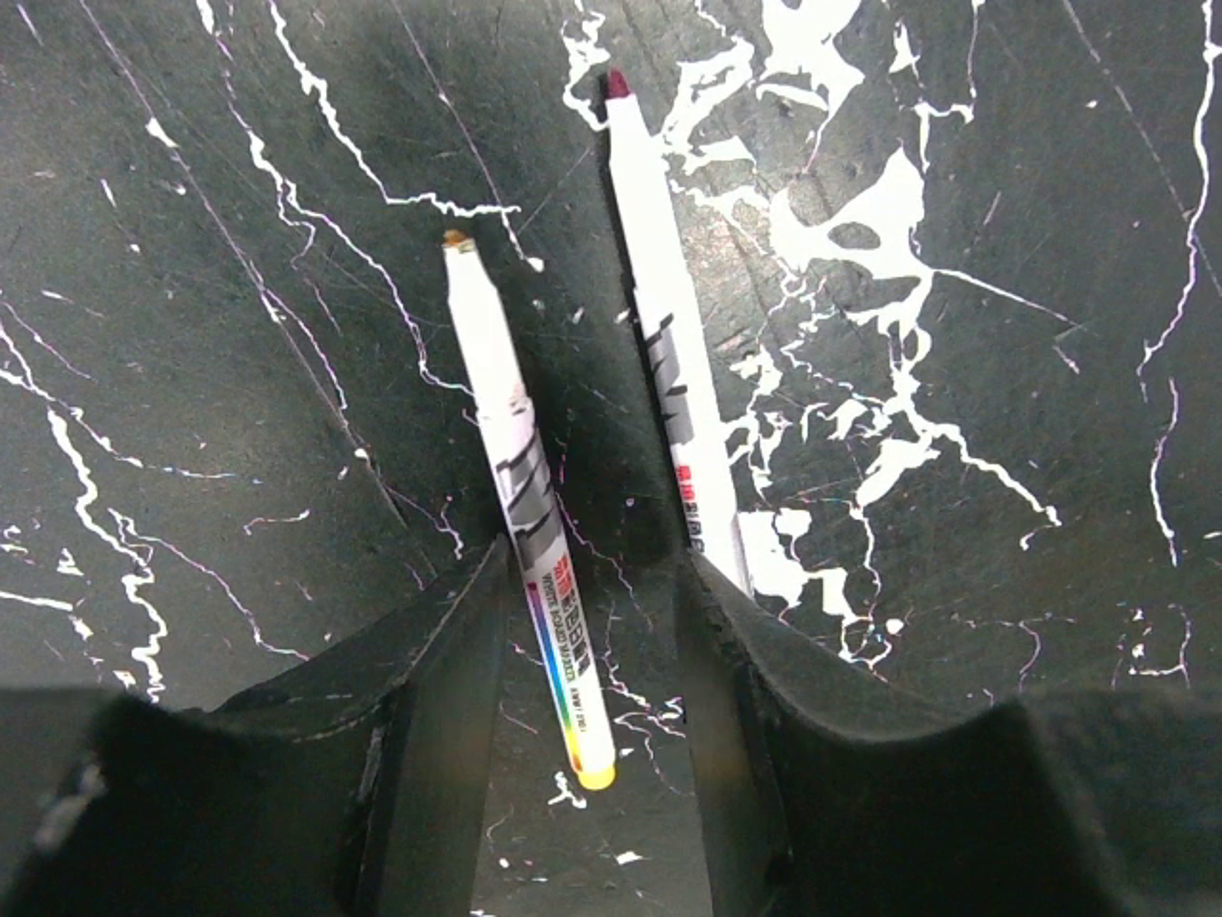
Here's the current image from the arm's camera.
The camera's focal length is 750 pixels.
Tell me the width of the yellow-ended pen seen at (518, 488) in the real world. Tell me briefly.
The width across the yellow-ended pen seen at (518, 488) works out to 0.010 metres.
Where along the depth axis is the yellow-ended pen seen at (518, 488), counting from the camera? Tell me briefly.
The yellow-ended pen seen at (518, 488) has a depth from the camera of 0.138 metres.
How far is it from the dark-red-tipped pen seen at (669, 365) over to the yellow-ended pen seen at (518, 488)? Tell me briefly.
Straight-line distance, the dark-red-tipped pen seen at (669, 365) to the yellow-ended pen seen at (518, 488): 0.035 metres.
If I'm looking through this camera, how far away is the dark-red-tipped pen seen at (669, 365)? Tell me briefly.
From the lens, the dark-red-tipped pen seen at (669, 365) is about 0.128 metres away.
